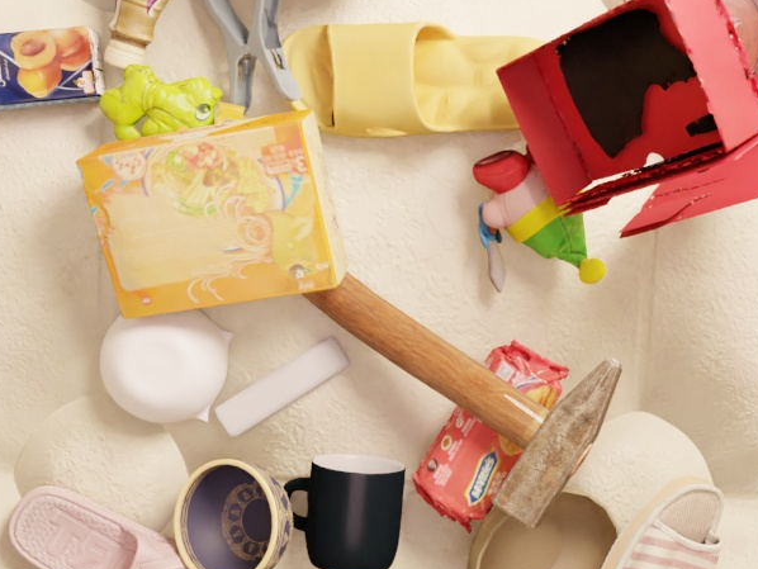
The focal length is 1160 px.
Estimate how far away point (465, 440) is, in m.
1.02
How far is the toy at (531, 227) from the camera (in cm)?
103.6
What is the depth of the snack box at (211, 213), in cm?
99.7
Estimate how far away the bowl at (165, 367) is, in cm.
104.1
